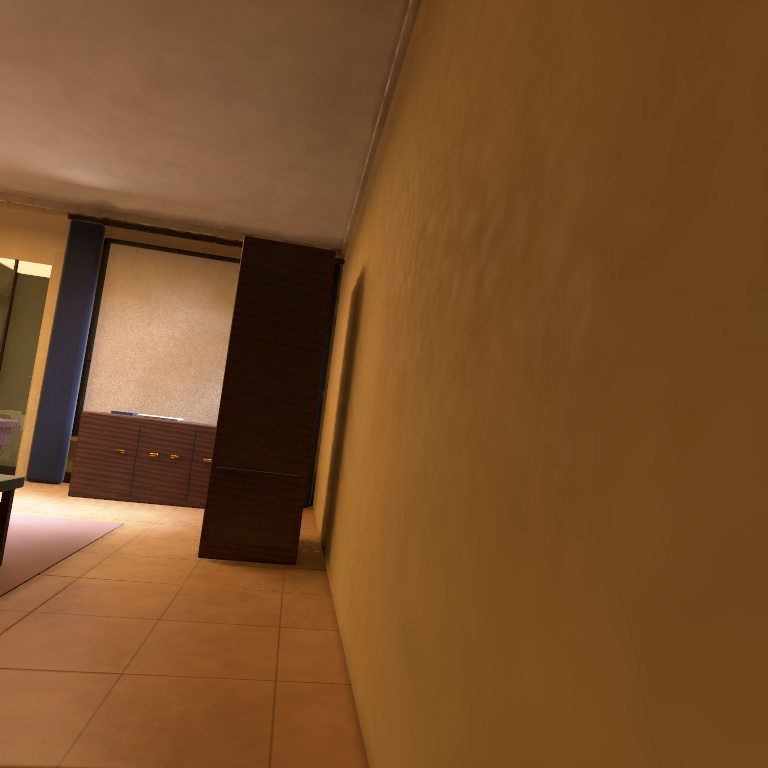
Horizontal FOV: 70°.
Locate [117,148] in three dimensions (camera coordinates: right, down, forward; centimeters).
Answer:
(-238.5, -210.8, 486.3)

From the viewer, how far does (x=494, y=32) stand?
50.87 inches

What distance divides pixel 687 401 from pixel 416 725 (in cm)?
102.6

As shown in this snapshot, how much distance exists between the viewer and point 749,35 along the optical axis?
1.556 ft

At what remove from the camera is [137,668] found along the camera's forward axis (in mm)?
2026

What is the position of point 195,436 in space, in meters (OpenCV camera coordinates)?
(-1.926, 0.537, 5.553)

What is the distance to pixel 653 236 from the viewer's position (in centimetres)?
57.3

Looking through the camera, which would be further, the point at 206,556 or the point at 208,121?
the point at 208,121

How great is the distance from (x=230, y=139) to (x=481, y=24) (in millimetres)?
3564

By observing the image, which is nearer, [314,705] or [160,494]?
[314,705]

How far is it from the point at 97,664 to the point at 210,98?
143.47 inches

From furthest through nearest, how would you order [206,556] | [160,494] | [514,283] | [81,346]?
[81,346], [160,494], [206,556], [514,283]

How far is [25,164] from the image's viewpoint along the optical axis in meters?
5.439

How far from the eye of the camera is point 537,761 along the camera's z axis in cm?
66.6

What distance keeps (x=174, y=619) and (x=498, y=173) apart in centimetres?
241.8

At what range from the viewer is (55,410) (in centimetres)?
596.1

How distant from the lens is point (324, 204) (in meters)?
5.555

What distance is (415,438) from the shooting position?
5.115 feet

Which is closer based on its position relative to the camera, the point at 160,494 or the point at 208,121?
the point at 208,121

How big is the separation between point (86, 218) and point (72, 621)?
17.251 ft

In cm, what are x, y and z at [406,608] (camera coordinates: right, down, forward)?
(5.8, 58.1, 140.5)

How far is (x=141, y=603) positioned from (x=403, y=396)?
1.863 m

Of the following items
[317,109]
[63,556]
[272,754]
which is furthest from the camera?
[317,109]
